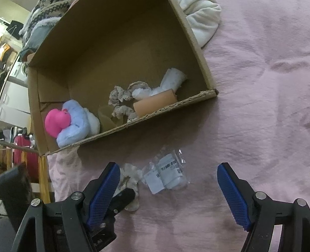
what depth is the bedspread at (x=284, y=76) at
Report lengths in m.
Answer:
0.130 m
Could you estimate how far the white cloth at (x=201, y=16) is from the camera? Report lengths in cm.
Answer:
18.1 cm
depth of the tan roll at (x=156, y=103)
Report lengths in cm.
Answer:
17.4 cm
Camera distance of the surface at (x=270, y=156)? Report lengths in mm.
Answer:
114 mm
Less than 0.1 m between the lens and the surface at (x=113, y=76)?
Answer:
No
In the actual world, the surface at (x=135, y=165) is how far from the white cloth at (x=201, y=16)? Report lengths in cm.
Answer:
23.8 cm
